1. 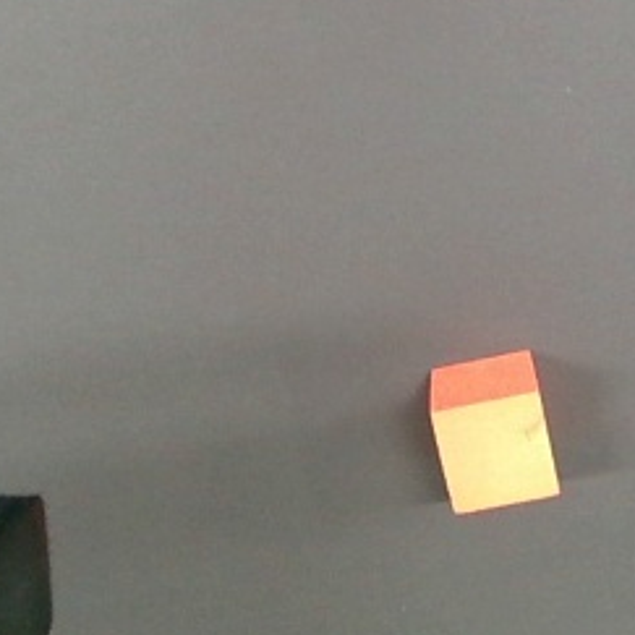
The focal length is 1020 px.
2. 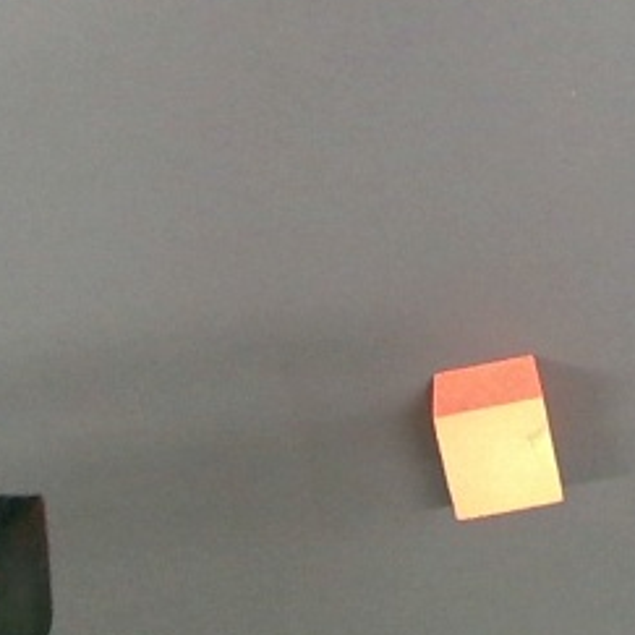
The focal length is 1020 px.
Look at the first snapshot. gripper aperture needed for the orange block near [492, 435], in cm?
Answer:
About 6.3 centimeters.
